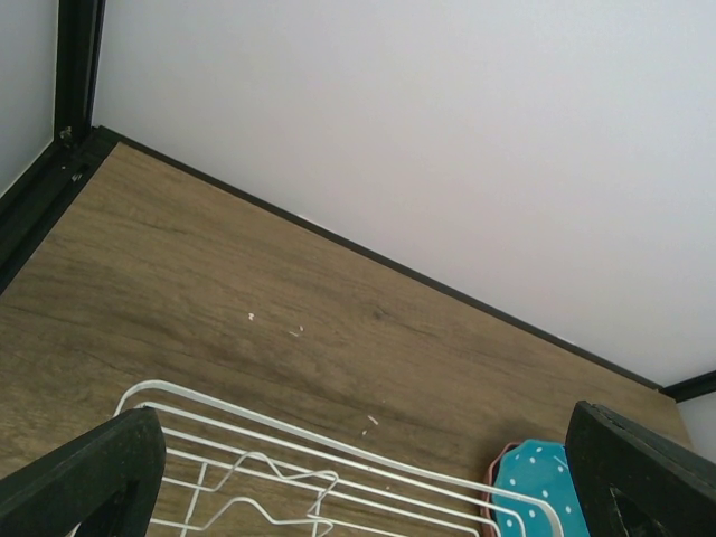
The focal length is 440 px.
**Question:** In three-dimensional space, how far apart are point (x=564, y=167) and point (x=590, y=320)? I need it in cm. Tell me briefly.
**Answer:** About 35.8 cm, straight-line.

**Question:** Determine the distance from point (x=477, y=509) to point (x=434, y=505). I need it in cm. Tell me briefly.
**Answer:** Looks like 6.5 cm.

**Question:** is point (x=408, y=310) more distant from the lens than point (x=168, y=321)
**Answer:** Yes

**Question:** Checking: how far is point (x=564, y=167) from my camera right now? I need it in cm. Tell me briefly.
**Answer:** Point (x=564, y=167) sits about 54.4 cm away.

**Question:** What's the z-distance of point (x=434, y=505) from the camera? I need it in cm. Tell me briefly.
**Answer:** Point (x=434, y=505) sits about 48.6 cm away.

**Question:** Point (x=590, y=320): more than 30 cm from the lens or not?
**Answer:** Yes

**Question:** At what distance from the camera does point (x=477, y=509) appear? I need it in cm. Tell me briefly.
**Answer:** 51.4 cm.

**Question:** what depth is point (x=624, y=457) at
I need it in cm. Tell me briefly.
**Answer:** Close to 7.4 cm.

